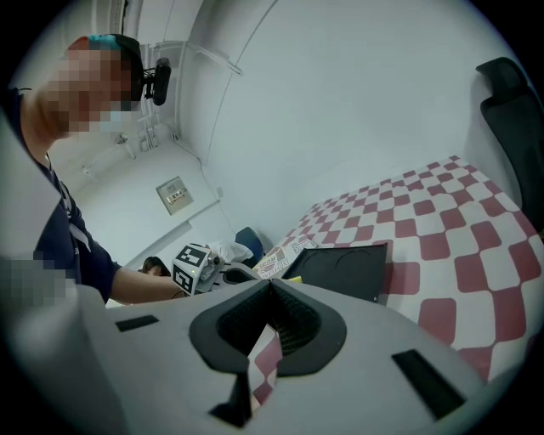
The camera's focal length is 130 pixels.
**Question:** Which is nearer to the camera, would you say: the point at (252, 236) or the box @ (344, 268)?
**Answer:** the box @ (344, 268)

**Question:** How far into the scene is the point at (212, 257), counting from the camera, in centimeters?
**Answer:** 25.7 cm

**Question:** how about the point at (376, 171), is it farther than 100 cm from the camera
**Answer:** no

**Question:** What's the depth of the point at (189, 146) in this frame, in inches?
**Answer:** 85.7 in

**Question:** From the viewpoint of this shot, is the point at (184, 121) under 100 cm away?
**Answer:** no

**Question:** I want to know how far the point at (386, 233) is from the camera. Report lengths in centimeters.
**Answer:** 31.7 cm

